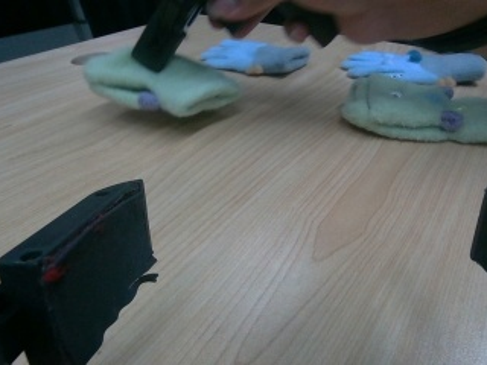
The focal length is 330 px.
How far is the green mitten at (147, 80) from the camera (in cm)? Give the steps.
Actual span ≈ 11.6 cm
Edge pixels: (84, 69), (238, 97)
Span in the image = sqrt((238 - 84)^2 + (97 - 69)^2) = 157 px
Distance = focal length * actual span / span in the image = 330 * 11.6 / 157 = 24.4 cm
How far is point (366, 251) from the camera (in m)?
0.16
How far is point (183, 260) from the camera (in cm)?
15.9
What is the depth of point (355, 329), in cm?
13.0
